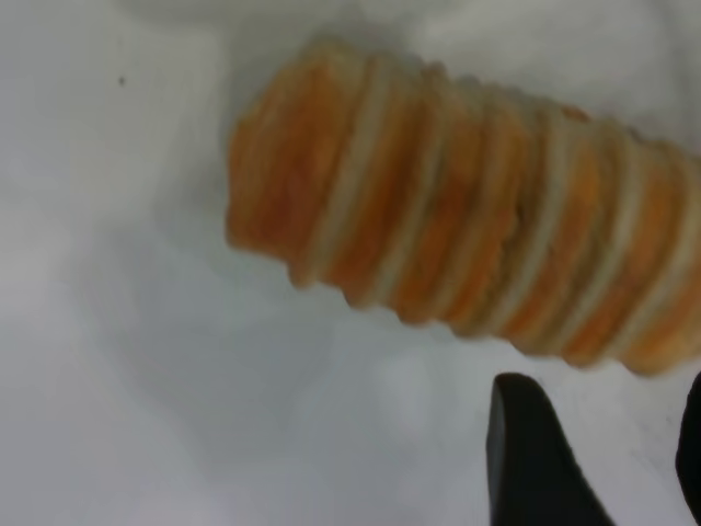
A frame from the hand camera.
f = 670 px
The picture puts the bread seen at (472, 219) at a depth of 16.0 centimetres.
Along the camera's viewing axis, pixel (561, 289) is 17.0 centimetres out.
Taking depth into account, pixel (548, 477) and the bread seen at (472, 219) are 8.2 centimetres apart.
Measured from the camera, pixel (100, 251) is 19.9 centimetres away.
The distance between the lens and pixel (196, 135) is 19.1 centimetres.
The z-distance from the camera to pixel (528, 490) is 8.6 centimetres.
